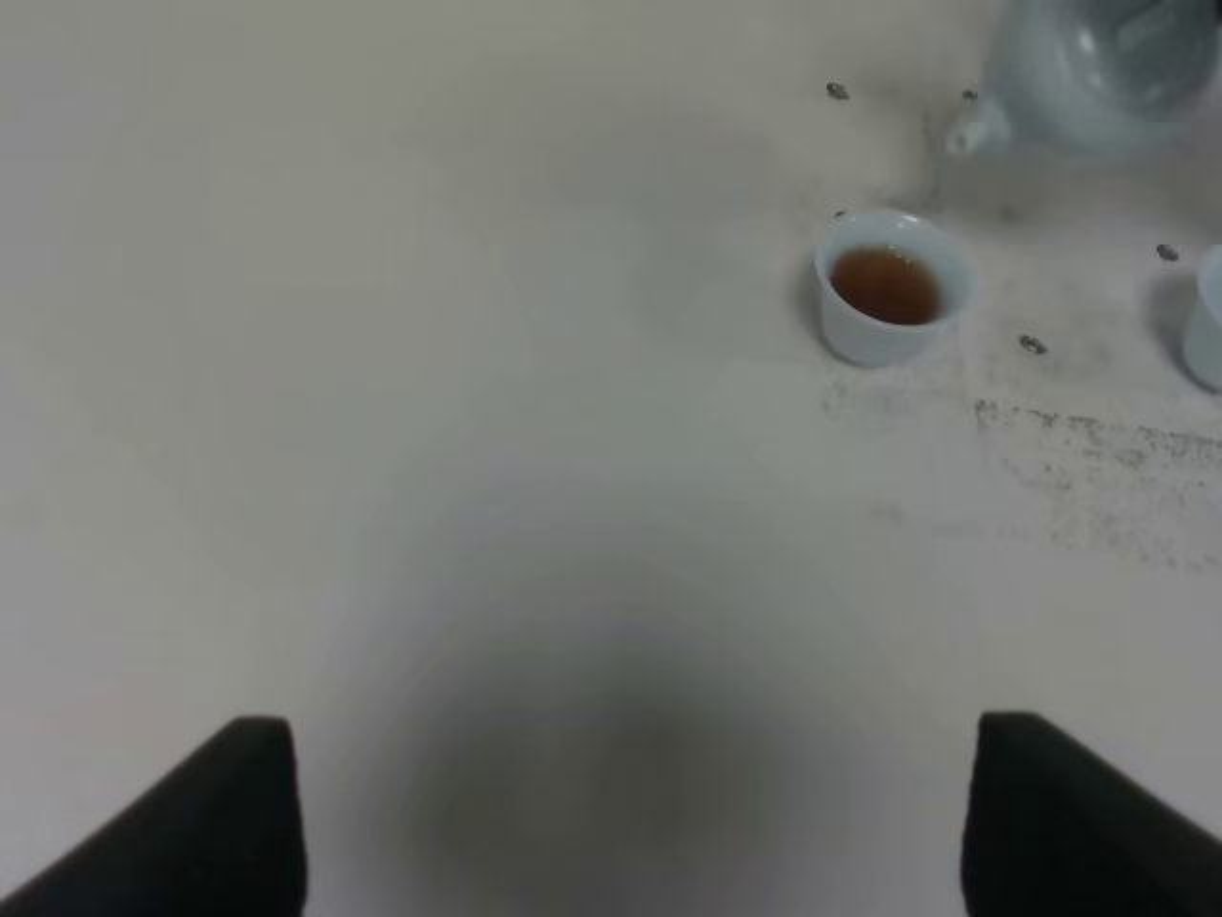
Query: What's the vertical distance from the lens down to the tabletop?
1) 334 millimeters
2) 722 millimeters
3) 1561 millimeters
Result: 1
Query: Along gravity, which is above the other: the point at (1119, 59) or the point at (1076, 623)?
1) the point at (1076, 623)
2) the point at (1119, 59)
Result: 2
